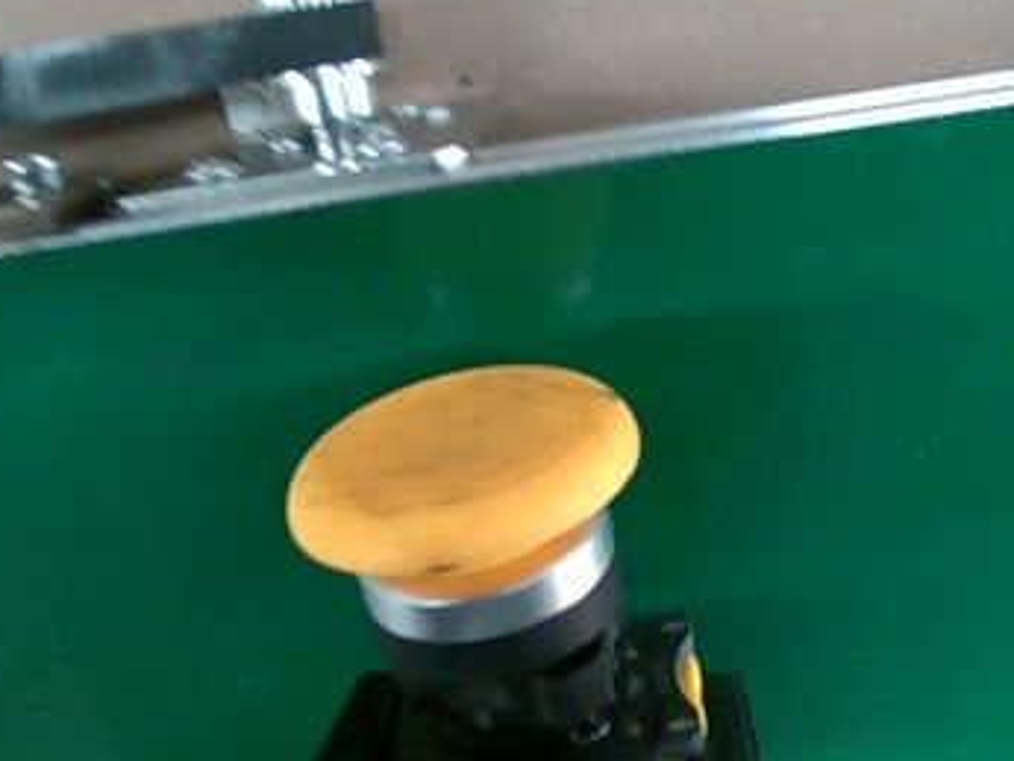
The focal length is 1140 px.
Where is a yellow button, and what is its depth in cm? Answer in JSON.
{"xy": [468, 477], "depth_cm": 13.0}
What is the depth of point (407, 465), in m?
0.133
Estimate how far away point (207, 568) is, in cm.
17.3
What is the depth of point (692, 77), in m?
0.220
